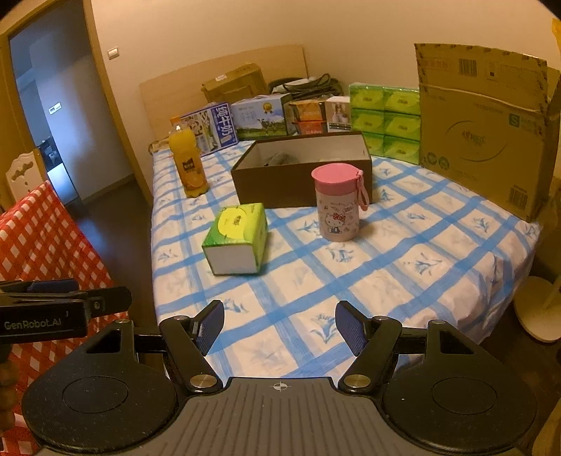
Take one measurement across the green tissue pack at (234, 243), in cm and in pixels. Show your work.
Physical size ≈ 14.1 cm
Endpoints: (233, 206), (236, 274)
Size in pixels = √((236 - 233)² + (274 - 206)²) = 68 px
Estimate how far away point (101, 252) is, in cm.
171.5
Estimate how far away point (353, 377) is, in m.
0.064
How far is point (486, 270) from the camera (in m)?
0.370
